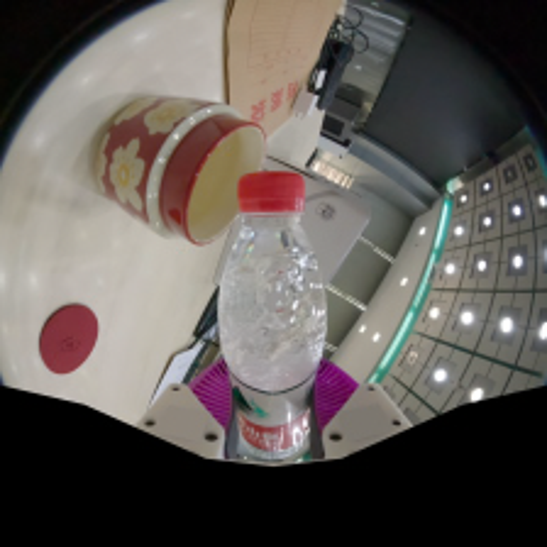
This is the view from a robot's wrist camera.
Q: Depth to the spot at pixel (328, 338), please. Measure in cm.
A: Roughly 534.4 centimeters
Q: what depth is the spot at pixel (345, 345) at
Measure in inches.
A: Roughly 194.4 inches
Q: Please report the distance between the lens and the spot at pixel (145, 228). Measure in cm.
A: Roughly 18.3 centimeters
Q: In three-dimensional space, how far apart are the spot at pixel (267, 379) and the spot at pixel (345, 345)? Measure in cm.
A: Roughly 545.9 centimeters
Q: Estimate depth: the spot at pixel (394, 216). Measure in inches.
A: Roughly 185.7 inches
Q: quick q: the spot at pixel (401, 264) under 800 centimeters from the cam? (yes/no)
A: Yes
